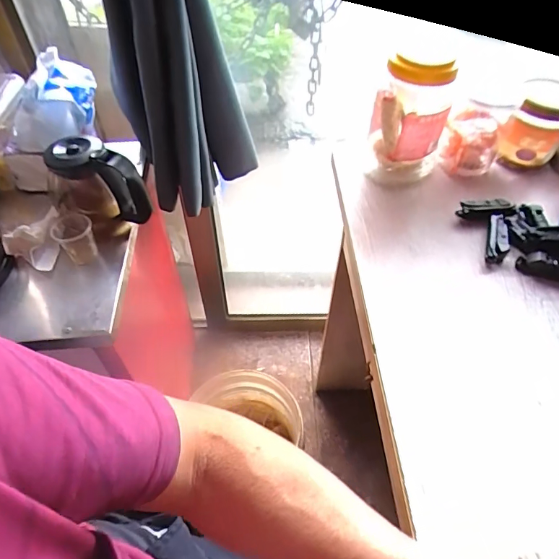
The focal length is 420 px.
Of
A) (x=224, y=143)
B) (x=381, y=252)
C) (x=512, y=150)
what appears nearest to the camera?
(x=381, y=252)

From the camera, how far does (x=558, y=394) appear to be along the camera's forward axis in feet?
1.33

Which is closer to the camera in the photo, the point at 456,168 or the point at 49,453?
the point at 49,453

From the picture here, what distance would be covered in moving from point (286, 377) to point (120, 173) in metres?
0.85

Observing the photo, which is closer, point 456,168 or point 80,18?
point 456,168

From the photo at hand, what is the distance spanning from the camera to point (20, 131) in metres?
0.64

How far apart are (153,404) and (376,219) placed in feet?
1.27

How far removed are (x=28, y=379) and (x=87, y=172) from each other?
1.395ft

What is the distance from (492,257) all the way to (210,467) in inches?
15.62

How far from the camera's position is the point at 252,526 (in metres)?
0.29

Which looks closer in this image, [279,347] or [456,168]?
[456,168]

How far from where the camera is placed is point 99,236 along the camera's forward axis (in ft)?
2.10

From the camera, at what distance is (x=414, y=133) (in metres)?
0.53

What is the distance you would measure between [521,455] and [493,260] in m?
0.23

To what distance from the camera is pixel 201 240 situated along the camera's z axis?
93.3 centimetres

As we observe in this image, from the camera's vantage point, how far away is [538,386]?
409 mm

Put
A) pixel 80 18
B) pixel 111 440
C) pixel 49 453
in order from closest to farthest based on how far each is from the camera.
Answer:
1. pixel 49 453
2. pixel 111 440
3. pixel 80 18

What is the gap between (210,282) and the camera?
1149 millimetres

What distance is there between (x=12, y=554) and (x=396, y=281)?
0.41 m

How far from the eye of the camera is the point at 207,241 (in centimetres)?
93.7

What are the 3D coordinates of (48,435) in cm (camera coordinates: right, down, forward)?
(-12.1, 8.2, 22.2)

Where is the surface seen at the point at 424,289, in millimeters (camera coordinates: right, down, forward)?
(166, 11, 484)

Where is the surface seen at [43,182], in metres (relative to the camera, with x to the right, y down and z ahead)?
(-0.380, -0.157, 0.682)
